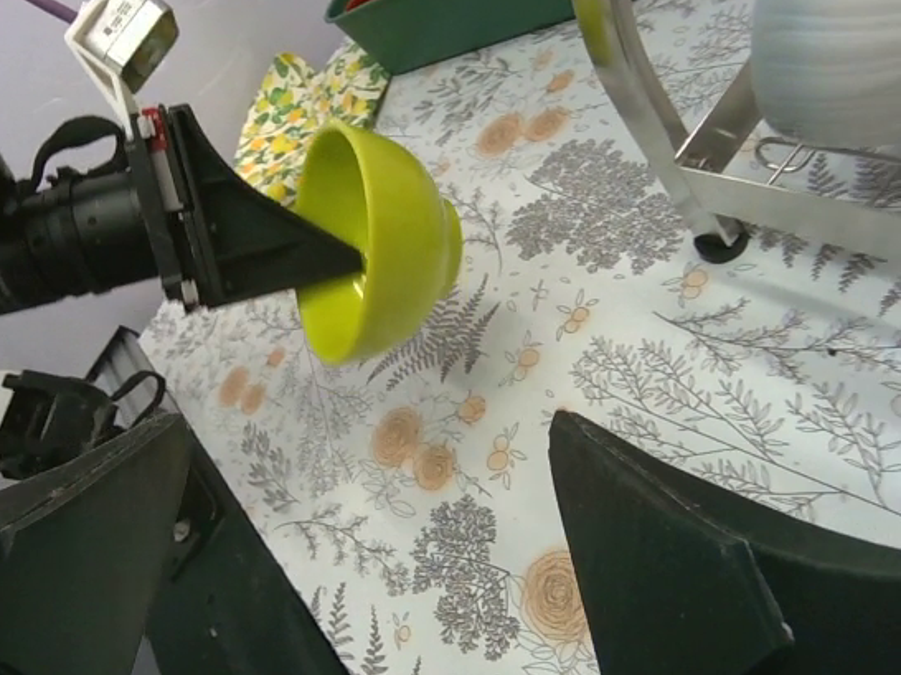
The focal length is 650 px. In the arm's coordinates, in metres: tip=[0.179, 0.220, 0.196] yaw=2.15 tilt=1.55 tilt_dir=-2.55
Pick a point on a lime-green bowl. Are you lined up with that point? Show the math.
Lime-green bowl: pixel (390, 223)
Spot straight below the gripper: (672, 608)
Gap right in the image ≈ -0.022 m
Gap up in the image ≈ 0.121 m
Image right, in the arm's axes = (cos(yaw), sin(yaw)) = (cos(2.15), sin(2.15)) = (-0.547, 0.837)
Image up, in the arm's axes = (-sin(yaw), cos(yaw)) = (-0.837, -0.547)
Move = gap right · image right + gap up · image up = -0.022 · (-0.547, 0.837) + 0.121 · (-0.837, -0.547) = (-0.089, -0.085) m
Target = tip + move = (0.179, 0.220) + (-0.089, -0.085) = (0.090, 0.135) m
Length of the move = √((-0.089)² + (-0.085)²) = 0.123 m
Lined up (within 0.02 m)? 0.123 ≥ 0.02, so no
